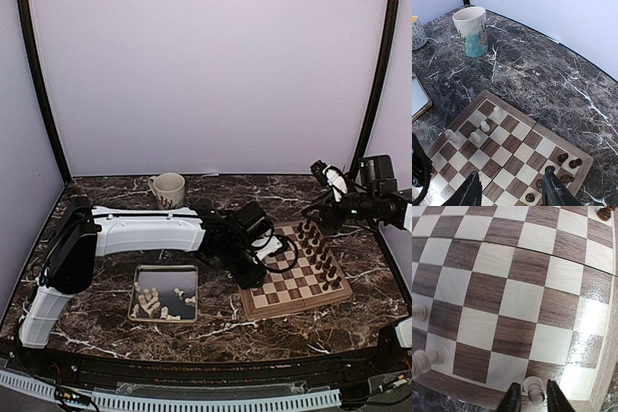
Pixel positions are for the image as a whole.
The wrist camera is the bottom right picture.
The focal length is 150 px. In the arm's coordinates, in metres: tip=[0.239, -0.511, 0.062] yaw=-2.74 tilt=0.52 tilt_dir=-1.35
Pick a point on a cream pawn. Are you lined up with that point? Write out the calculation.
Cream pawn: at (535, 389)
Going straight down, the gripper lands at: (533, 385)
Error right in the picture ≈ 0.001 m
Error up in the picture ≈ -0.003 m
Picture right, in the arm's axes = (cos(yaw), sin(yaw)) = (cos(-2.74), sin(-2.74)) = (-0.920, -0.391)
Picture up, in the arm's axes = (-sin(yaw), cos(yaw)) = (0.391, -0.920)
Move = error right × picture right + error up × picture up = 0.001 × (-0.920, -0.391) + (-0.003) × (0.391, -0.920) = (-0.002, 0.002) m
Target = tip + move = (0.239, -0.511) + (-0.002, 0.002) = (0.237, -0.509) m
Distance to move = √((-0.002)² + 0.002²) = 0.003 m
Lined up (within 0.02 m)? 0.003 < 0.02, so yes
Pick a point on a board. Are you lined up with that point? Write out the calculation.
Board: at (521, 296)
Going straight down, the gripper lands at: (533, 385)
Error right in the picture ≈ -0.008 m
Error up in the picture ≈ 0.066 m
Picture right, in the arm's axes = (cos(yaw), sin(yaw)) = (cos(-2.74), sin(-2.74)) = (-0.920, -0.391)
Picture up, in the arm's axes = (-sin(yaw), cos(yaw)) = (0.391, -0.920)
Move = error right × picture right + error up × picture up = -0.008 × (-0.920, -0.391) + 0.066 × (0.391, -0.920) = (0.033, -0.058) m
Target = tip + move = (0.239, -0.511) + (0.033, -0.058) = (0.272, -0.569) m
Distance to move = √(0.033² + (-0.058)²) = 0.067 m
Lined up (within 0.02 m)? 0.067 ≥ 0.02, so no
